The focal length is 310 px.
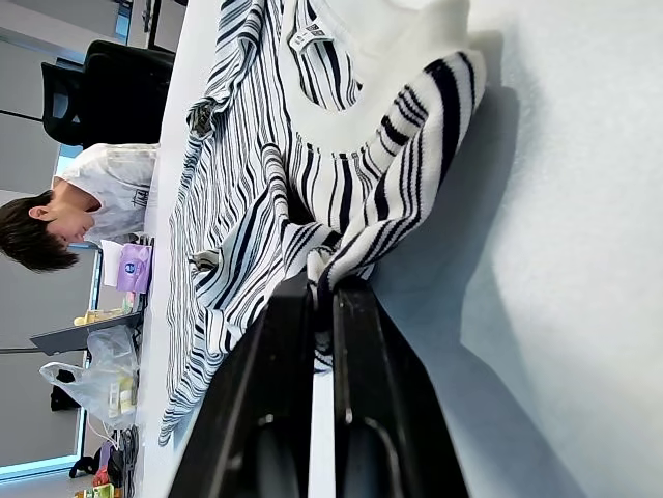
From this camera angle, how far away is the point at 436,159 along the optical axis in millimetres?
75

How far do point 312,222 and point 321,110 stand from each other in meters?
0.050

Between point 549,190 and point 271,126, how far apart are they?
154mm

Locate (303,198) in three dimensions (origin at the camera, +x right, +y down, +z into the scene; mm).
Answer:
(-14, -31, 145)

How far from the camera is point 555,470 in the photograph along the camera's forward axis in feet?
0.228

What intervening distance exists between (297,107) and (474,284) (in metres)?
0.121

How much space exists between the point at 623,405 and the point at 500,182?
0.054 meters

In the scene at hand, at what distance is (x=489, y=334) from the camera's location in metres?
0.079

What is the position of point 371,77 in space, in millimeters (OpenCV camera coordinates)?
(13, -66, 110)

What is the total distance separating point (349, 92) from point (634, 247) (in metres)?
0.102

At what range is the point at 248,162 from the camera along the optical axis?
0.715ft

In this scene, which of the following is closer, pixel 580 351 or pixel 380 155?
pixel 580 351

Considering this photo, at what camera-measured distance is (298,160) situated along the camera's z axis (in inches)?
5.90

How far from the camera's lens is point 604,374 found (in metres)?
0.065

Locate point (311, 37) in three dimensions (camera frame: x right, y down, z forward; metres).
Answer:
(-0.011, -0.109, 0.150)

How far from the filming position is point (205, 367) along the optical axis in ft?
0.748

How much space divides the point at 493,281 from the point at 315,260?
0.048m

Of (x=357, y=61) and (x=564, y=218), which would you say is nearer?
(x=564, y=218)

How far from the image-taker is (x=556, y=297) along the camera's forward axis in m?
0.070

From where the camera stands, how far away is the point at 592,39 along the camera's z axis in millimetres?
71

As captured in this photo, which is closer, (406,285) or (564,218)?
(564,218)
